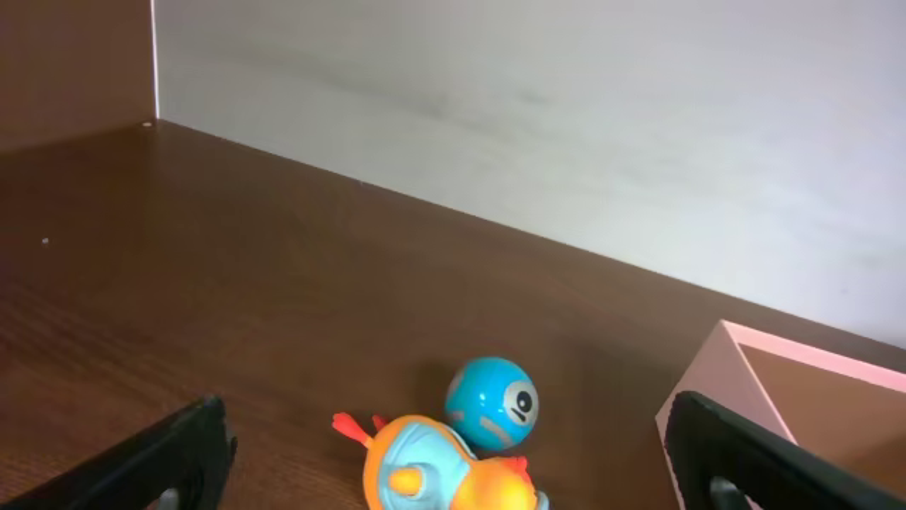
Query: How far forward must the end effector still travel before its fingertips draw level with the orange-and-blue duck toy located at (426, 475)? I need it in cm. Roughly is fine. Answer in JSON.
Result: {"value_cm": 8}
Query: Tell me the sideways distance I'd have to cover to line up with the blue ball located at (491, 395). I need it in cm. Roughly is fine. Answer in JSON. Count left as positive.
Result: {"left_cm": -2}
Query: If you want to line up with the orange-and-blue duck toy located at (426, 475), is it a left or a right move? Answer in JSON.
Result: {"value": "left"}
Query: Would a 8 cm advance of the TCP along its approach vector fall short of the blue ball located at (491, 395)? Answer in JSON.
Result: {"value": true}
